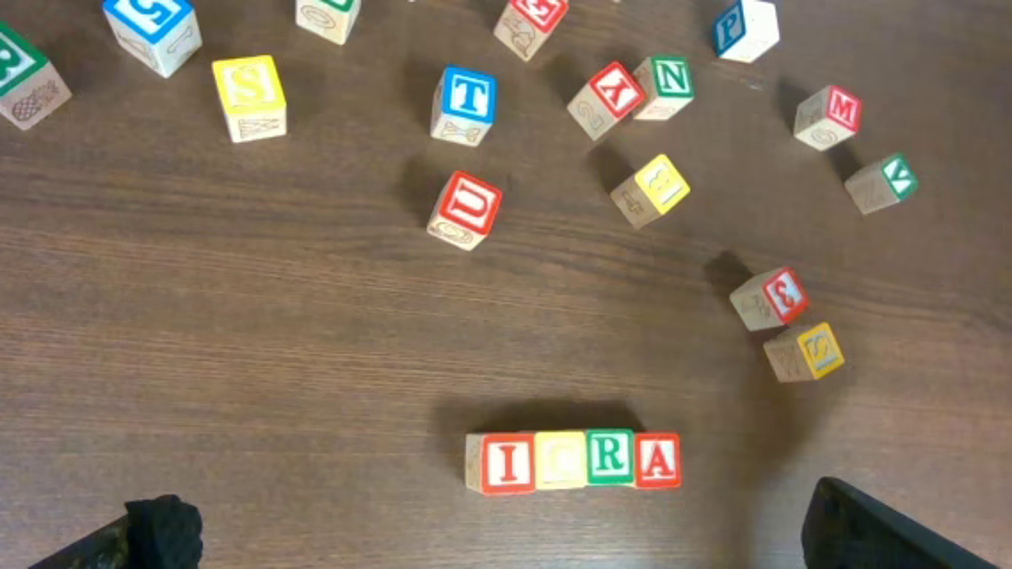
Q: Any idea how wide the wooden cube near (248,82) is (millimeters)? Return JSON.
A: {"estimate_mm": 30}
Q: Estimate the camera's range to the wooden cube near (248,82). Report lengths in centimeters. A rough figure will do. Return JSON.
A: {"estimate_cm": 29}
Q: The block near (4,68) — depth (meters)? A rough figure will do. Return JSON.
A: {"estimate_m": 0.26}
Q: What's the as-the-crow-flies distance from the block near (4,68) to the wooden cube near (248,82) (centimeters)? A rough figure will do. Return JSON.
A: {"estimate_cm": 10}
